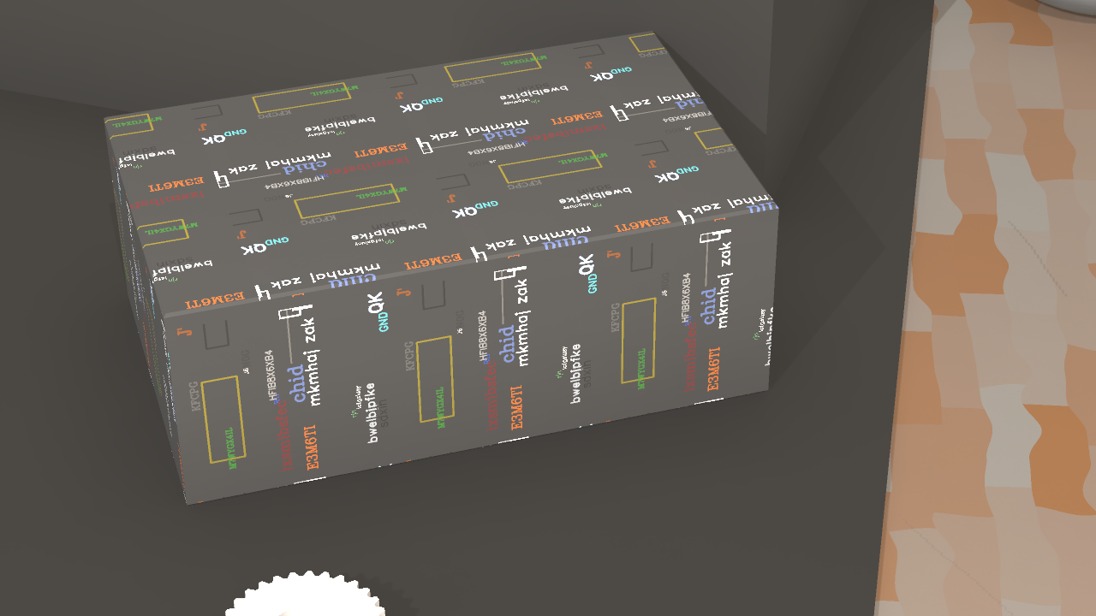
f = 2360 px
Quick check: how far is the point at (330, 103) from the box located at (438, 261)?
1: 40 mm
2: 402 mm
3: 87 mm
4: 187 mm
3: 87 mm
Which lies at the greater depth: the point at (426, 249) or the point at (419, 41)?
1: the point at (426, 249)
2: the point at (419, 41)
2: the point at (419, 41)
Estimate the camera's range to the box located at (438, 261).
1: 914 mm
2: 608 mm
2: 608 mm
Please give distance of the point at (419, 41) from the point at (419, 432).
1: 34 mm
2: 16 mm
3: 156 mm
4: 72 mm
3: 156 mm
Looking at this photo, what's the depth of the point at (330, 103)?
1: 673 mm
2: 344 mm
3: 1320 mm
1: 673 mm
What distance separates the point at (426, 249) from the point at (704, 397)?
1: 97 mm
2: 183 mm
1: 97 mm
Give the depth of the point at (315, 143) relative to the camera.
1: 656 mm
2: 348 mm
1: 656 mm
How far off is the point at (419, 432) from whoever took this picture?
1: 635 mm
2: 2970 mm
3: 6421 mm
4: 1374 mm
1: 635 mm
